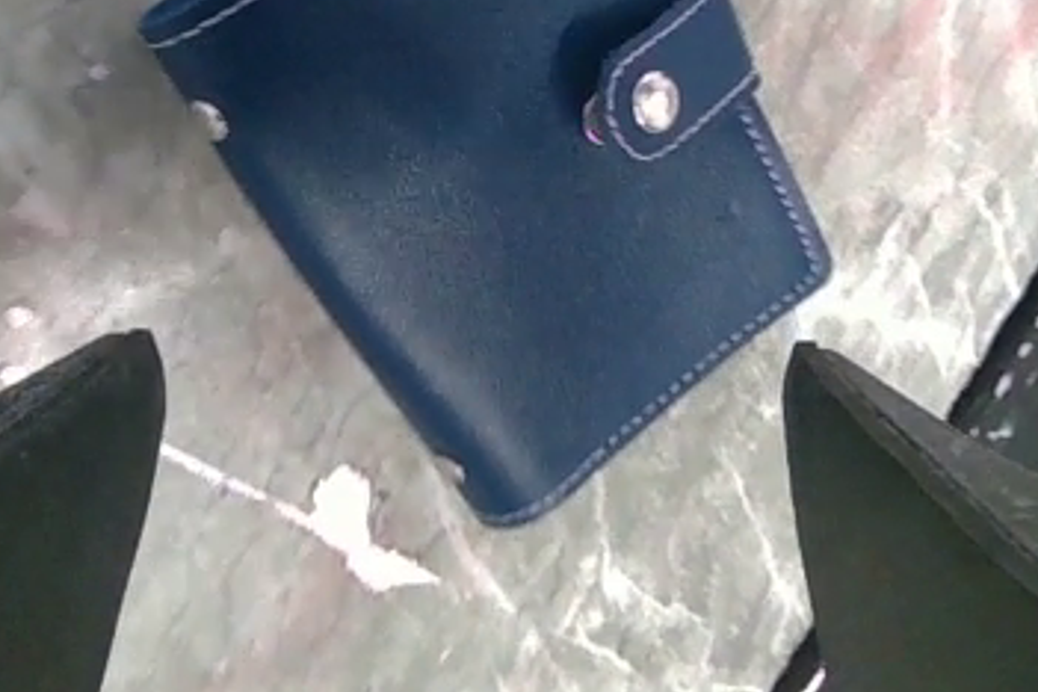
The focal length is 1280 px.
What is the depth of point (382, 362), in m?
0.200
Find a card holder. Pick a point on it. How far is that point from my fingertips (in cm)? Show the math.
Where the fingertips would meet: at (470, 371), depth ≈ 14.9 cm
Card holder: at (459, 57), depth ≈ 19.1 cm
Forward = object depth - fingertip depth = 19.1 - 14.9 = 4.2 cm
Right of the fingertips ≈ -0.3 cm
Down from the fingertips ≈ -4.2 cm
Distance = sqrt(forward^2 + right^2 + down^2) = sqrt(4.2^2 + (-0.3)^2 + (-4.2)^2) = 5.9 cm
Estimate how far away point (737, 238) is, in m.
0.223
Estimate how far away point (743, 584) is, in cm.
27.8
